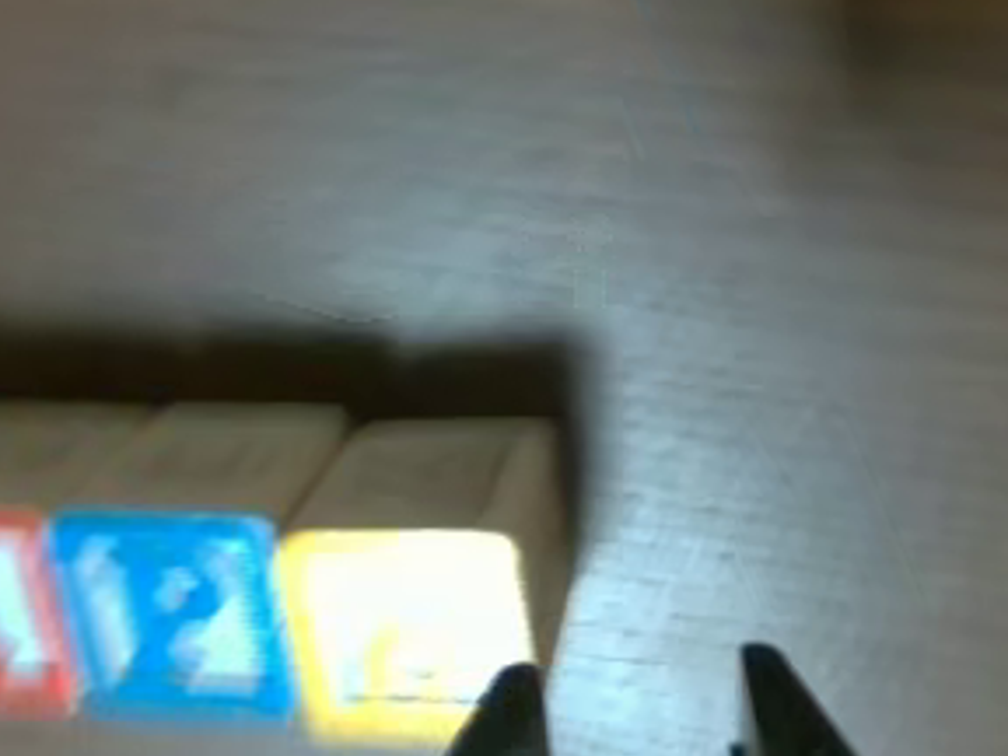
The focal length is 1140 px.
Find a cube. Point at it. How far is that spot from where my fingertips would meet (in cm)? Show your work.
Where the fingertips would meet: at (609, 755), depth ~ 9.5 cm
Cube: at (425, 558), depth ~ 13.7 cm
Ahead = object depth - fingertip depth = 13.7 - 9.5 = 4.2 cm
Right of the fingertips ~ -2.2 cm
Down from the fingertips ~ -0.8 cm
Total distance = sqrt(ahead**2 + right**2 + down**2) = sqrt(4.2**2 + (-2.2)**2 + (-0.8)**2) = 4.8 cm
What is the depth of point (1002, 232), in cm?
14.2
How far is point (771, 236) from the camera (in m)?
0.146
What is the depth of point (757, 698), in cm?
8.3
